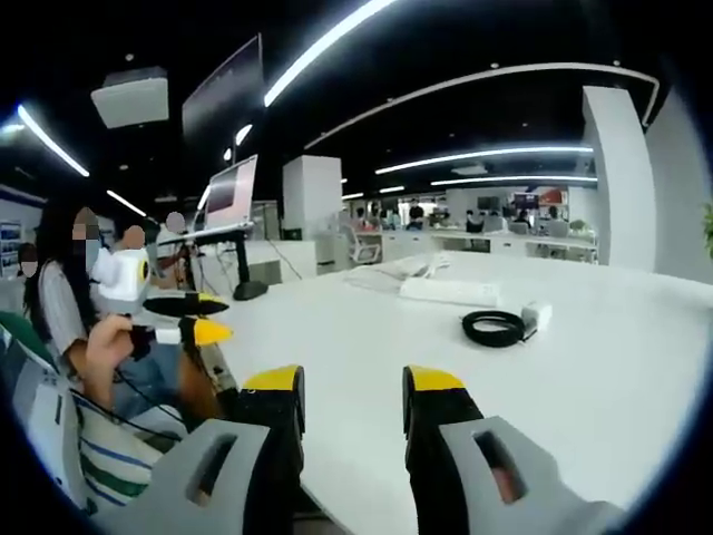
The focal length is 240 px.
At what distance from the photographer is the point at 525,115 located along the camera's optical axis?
2194 millimetres

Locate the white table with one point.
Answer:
(624, 379)

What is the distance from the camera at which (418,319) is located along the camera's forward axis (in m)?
0.370

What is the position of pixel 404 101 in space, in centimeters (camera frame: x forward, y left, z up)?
(273.6, -73.2, 239.0)

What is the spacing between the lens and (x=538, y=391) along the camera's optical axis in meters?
0.151

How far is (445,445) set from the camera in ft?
0.170

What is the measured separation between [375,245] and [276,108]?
2611 mm

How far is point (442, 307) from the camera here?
0.415 meters

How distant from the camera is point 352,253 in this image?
3573 mm

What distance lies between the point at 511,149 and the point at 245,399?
189.83 inches

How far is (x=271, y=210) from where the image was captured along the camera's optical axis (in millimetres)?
5258

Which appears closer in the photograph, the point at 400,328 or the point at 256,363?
the point at 256,363

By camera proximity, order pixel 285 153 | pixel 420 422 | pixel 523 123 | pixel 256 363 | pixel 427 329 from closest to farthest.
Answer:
pixel 420 422 → pixel 256 363 → pixel 427 329 → pixel 523 123 → pixel 285 153

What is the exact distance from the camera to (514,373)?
0.190 meters

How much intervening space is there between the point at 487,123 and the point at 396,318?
395.9 centimetres

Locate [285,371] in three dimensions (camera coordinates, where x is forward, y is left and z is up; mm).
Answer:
(97, 31, -47)

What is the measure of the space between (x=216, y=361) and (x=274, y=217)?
18.017ft

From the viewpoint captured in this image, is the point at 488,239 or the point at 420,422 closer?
the point at 420,422
